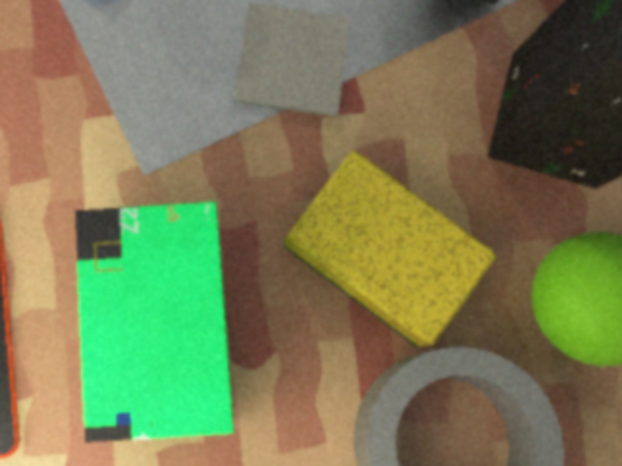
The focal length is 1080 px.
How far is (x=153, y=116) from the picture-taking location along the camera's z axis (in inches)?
26.33

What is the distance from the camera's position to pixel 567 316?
624 mm

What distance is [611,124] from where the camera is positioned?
0.579m

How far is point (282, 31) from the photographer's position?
2.237 feet

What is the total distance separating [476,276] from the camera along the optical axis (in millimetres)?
644

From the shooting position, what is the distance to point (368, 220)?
2.104 ft
